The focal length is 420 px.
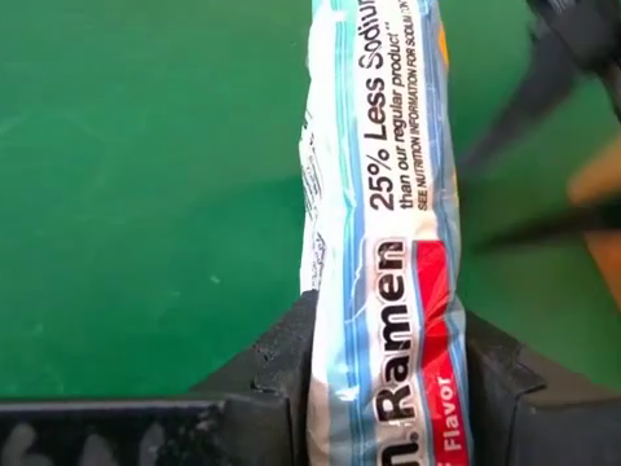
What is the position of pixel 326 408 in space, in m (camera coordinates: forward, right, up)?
(0.066, 0.003, -0.028)

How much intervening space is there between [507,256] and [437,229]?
16.0 cm

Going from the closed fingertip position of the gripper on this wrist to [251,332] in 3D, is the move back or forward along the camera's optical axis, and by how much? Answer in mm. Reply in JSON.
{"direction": "forward", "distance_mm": 43}

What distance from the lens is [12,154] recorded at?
0.134 metres

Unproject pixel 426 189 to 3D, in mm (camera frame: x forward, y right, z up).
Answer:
(74, 21, 8)

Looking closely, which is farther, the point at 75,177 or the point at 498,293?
the point at 498,293

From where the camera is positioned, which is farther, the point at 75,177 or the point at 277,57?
the point at 277,57

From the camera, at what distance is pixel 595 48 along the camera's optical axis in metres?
0.137

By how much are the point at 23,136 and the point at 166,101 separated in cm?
4.5

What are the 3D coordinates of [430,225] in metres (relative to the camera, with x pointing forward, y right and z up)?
(0.072, 0.021, 0.001)

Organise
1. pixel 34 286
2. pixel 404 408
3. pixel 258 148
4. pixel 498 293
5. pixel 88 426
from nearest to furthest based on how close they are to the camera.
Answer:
pixel 88 426 → pixel 404 408 → pixel 34 286 → pixel 258 148 → pixel 498 293

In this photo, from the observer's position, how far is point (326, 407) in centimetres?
6.6

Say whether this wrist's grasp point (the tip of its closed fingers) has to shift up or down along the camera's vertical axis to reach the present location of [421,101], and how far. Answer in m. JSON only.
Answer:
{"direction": "up", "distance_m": 0.045}

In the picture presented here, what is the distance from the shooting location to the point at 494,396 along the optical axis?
0.195 ft

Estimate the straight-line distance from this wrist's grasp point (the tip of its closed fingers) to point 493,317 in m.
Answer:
0.117

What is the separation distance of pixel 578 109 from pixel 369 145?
25.4 cm

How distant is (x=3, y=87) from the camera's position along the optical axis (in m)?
0.136

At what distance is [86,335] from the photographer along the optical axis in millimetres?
132

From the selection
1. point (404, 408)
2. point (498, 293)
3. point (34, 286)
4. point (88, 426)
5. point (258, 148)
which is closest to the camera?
point (88, 426)

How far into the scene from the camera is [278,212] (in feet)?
0.538

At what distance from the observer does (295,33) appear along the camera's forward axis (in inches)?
7.14

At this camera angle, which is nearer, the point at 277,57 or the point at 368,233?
the point at 368,233

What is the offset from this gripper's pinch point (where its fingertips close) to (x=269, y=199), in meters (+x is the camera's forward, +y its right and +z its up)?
(0.055, -0.032, 0.033)

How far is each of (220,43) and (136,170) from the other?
2.43 inches

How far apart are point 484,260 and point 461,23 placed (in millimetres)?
133

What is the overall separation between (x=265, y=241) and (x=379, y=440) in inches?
4.07

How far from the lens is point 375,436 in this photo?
6.4 cm
